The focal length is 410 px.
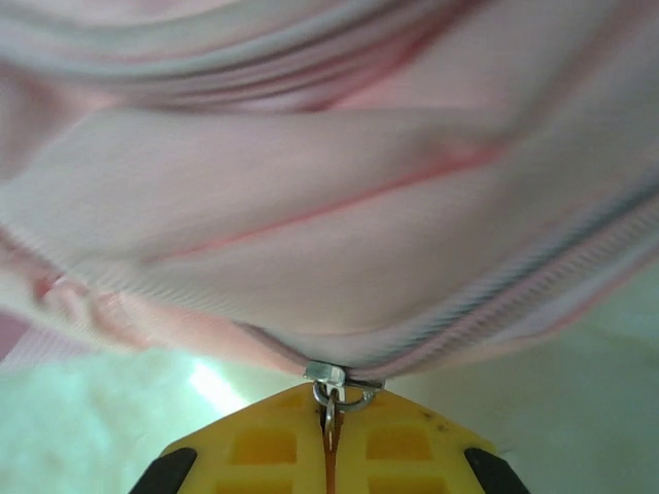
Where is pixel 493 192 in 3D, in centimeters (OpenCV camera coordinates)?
(4.9, -1.7, 12.0)

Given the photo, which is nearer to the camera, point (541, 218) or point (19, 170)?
point (541, 218)

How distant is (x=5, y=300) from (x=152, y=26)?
0.400ft

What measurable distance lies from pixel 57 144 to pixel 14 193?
0.087 ft

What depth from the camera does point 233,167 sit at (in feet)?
0.471

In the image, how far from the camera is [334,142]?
0.136m

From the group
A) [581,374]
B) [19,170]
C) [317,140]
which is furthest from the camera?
[19,170]

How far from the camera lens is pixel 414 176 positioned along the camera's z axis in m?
0.128

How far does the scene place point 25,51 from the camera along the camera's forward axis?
0.572 ft

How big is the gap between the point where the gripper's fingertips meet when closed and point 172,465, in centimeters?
4.2

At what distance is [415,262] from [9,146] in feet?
0.594

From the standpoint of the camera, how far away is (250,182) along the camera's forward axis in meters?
0.139

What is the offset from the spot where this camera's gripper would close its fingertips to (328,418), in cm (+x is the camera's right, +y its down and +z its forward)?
(-0.1, -0.4, -1.9)

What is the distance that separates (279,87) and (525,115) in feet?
0.278

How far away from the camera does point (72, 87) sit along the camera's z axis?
0.172 meters

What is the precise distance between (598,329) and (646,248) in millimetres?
28

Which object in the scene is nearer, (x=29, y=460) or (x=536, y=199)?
(x=536, y=199)

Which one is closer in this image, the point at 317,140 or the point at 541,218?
the point at 541,218

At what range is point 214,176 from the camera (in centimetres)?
14.4

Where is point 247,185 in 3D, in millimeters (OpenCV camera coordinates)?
(-28, -23, 139)

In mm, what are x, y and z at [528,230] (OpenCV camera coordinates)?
(58, -6, 117)

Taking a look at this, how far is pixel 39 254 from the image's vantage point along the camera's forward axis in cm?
15.5

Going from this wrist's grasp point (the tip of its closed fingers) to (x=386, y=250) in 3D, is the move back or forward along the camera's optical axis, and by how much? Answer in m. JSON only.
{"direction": "forward", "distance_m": 0.026}

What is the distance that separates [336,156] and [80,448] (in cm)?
14.4

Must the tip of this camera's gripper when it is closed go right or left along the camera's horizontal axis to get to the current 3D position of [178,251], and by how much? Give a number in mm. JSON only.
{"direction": "left", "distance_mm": 53}

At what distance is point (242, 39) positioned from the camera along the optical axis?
5.80 inches

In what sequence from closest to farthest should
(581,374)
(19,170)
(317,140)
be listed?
(581,374), (317,140), (19,170)
